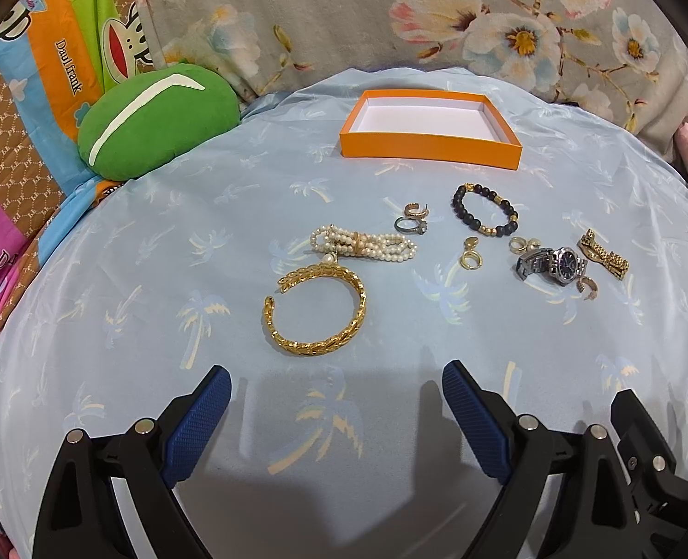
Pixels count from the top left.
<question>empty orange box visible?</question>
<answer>yes</answer>
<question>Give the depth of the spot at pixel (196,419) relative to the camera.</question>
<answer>7.9 cm</answer>
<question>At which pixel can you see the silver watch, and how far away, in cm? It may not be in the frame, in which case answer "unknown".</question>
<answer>(553,261), 15.0 cm</answer>
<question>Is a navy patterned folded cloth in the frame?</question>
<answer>no</answer>
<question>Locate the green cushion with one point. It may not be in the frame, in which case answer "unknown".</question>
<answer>(154,119)</answer>
